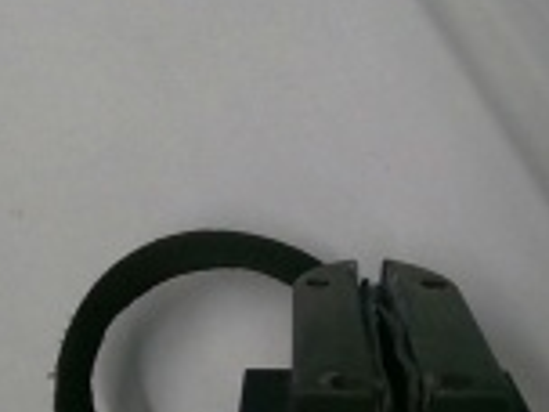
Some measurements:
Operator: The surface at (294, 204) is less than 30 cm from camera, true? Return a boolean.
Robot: true
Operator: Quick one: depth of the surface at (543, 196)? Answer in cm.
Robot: around 12 cm
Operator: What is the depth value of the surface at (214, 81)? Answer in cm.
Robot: around 14 cm
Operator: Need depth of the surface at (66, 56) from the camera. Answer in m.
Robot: around 0.14 m
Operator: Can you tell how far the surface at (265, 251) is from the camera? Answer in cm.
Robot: around 12 cm
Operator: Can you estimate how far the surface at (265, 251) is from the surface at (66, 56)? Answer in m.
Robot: around 0.05 m
